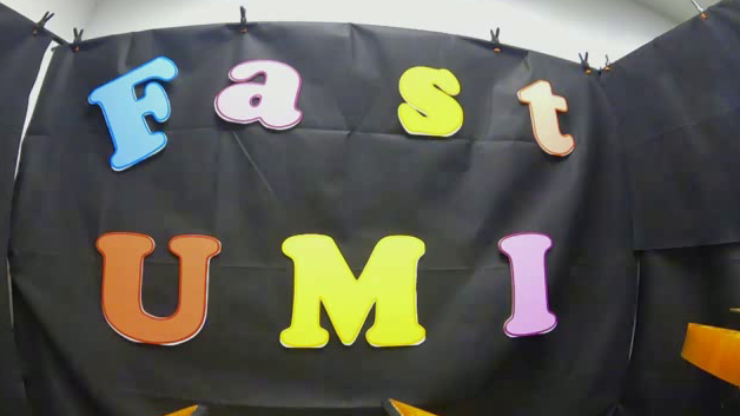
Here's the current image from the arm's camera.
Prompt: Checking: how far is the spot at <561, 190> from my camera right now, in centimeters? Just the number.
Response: 94.8

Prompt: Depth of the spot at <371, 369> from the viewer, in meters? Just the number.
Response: 0.772

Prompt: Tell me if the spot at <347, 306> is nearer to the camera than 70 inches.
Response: Yes

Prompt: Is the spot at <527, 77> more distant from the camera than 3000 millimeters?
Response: No

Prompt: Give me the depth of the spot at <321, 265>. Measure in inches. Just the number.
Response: 32.7

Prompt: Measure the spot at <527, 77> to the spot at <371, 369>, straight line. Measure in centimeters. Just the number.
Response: 105.2

